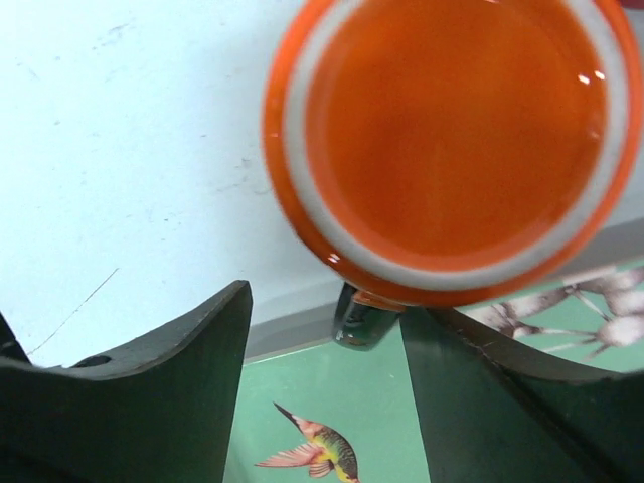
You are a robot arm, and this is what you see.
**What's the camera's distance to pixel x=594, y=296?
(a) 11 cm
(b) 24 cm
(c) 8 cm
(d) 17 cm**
(d) 17 cm

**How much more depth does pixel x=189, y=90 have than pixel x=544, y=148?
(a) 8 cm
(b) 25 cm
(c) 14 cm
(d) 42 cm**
(a) 8 cm

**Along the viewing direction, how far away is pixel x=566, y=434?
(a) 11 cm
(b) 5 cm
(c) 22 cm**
(b) 5 cm

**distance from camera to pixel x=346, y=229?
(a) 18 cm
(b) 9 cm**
(b) 9 cm

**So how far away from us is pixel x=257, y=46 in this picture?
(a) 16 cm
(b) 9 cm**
(a) 16 cm

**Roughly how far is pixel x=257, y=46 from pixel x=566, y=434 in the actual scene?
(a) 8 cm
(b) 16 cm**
(b) 16 cm

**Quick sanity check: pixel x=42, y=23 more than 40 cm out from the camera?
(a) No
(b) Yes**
(a) No

